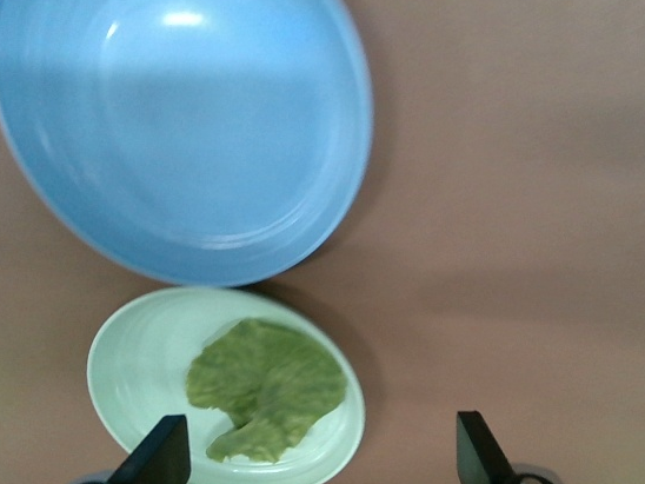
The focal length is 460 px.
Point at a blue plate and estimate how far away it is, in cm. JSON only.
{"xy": [185, 108], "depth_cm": 25.7}
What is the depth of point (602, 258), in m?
0.274
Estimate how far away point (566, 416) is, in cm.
32.8
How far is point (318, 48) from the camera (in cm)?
23.3
